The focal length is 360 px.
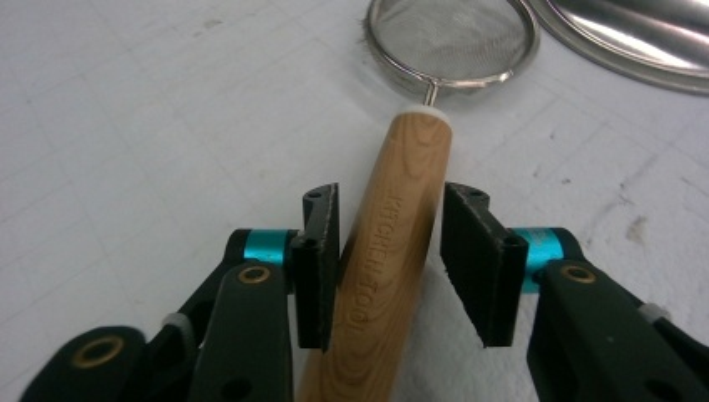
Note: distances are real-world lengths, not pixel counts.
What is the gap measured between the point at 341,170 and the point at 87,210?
0.094 meters

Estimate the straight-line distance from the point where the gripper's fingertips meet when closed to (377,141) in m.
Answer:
0.040

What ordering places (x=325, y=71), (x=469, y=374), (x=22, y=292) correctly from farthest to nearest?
(x=325, y=71), (x=22, y=292), (x=469, y=374)

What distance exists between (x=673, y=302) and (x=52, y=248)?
0.196m

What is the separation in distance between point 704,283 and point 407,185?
0.304 feet

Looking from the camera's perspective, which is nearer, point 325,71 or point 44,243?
point 44,243

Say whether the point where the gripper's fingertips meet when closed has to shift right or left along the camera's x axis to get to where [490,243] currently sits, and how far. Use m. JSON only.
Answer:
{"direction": "right", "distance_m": 0.017}

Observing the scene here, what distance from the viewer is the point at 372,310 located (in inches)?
3.12

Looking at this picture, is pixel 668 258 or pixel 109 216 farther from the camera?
pixel 109 216

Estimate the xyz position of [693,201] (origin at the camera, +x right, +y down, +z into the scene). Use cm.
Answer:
(11.0, 0.0, 11.7)

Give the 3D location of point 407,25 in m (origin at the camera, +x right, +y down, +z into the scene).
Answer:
(0.025, -0.082, 0.169)

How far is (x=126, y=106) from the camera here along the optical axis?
6.17 inches

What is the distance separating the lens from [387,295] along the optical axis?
80mm

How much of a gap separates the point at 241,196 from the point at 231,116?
40mm

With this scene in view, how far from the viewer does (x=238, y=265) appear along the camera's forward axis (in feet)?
0.241

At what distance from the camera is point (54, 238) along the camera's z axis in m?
0.126

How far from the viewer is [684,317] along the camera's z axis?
0.328 feet

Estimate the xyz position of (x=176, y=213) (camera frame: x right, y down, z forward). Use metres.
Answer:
(-0.062, 0.004, 0.128)

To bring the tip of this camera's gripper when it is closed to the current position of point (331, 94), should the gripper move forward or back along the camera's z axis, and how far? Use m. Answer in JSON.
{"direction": "forward", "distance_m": 0.039}

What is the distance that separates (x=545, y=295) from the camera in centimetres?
6.1

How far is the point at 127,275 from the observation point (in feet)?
0.386

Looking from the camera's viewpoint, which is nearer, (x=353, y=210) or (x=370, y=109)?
(x=353, y=210)

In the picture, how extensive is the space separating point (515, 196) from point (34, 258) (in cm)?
16.5

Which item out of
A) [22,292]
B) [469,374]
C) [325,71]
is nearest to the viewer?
[469,374]

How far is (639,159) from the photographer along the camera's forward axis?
12.6 centimetres

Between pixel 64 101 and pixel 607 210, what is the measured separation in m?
0.222

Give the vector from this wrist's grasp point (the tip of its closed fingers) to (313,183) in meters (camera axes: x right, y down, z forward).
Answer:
(-0.023, -0.015, 0.018)
